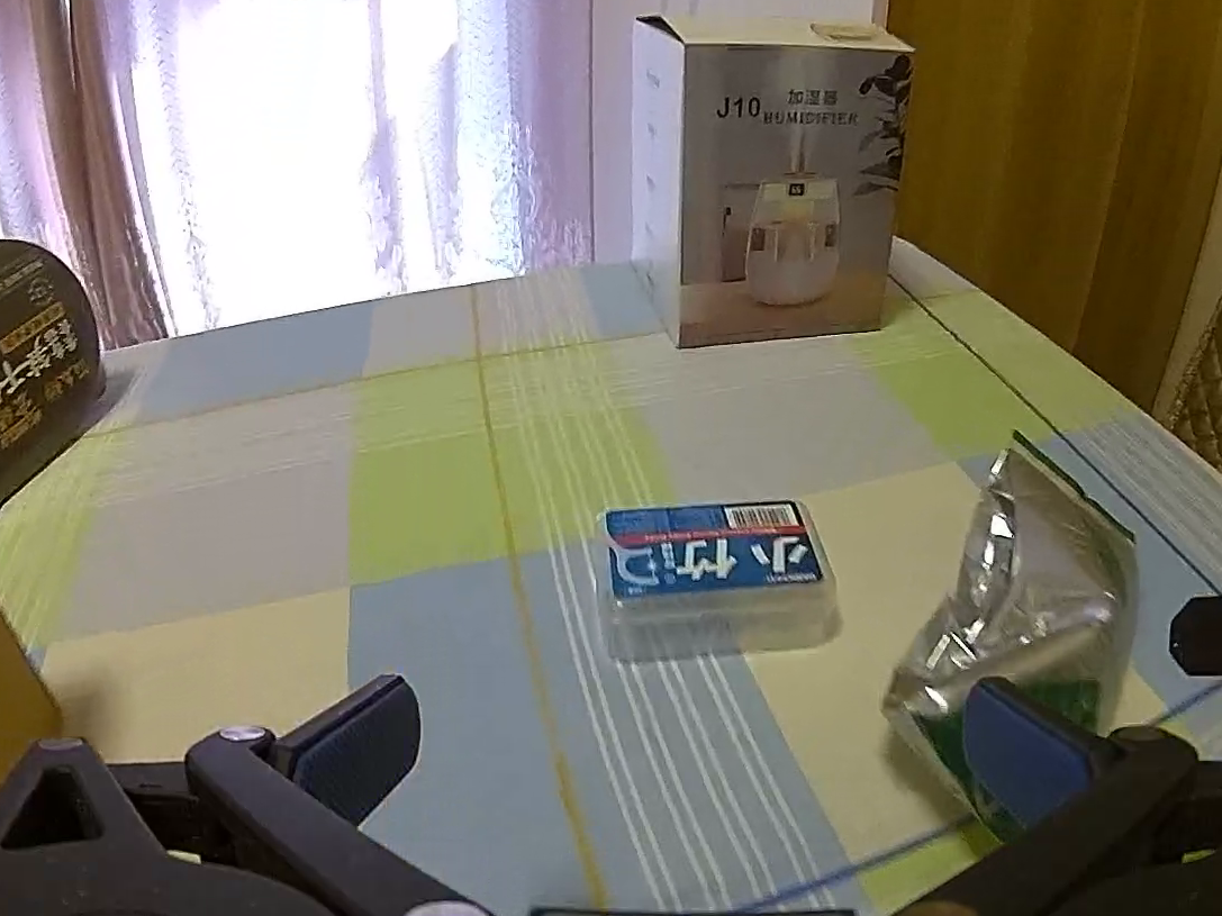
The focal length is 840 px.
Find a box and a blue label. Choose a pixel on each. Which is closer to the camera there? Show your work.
Box: at (768, 127), depth ≈ 41.7 cm
Blue label: at (662, 549), depth ≈ 30.2 cm
Depths: 30.2 < 41.7
Answer: blue label
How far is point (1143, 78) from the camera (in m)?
0.666
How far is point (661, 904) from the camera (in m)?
0.222
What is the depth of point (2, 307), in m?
0.332
